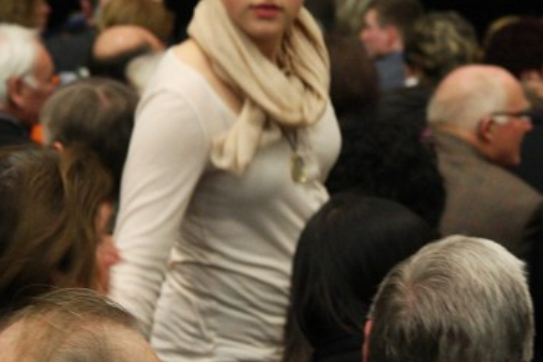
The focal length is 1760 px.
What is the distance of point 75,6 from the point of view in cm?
1303

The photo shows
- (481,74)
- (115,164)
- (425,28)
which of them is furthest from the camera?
(425,28)

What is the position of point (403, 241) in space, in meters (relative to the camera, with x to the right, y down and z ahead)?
(0.23, 0.10, 3.02)

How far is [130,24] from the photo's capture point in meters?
6.46

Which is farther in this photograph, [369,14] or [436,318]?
[369,14]

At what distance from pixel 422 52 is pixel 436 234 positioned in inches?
141

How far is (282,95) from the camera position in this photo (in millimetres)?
3166

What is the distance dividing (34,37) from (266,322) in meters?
2.34

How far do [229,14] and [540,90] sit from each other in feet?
11.0

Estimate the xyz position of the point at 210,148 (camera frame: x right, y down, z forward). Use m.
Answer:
(-0.11, -0.06, 3.10)

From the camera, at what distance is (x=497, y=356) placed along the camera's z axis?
2.40m

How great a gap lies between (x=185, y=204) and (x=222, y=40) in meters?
0.31

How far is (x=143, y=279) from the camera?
10.0ft

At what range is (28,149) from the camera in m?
2.87

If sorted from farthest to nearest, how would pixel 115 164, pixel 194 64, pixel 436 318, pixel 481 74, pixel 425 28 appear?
pixel 425 28, pixel 481 74, pixel 115 164, pixel 194 64, pixel 436 318

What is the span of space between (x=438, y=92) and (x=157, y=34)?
1585 mm

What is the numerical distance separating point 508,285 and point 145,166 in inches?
33.3

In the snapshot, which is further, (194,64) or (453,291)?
(194,64)

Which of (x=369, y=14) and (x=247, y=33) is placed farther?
(x=369, y=14)

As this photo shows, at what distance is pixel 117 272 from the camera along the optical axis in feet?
9.99

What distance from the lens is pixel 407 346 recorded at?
7.87 feet

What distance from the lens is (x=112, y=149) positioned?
13.5 feet

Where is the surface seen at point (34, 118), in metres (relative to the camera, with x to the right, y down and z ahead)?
(-0.73, -0.19, 5.42)
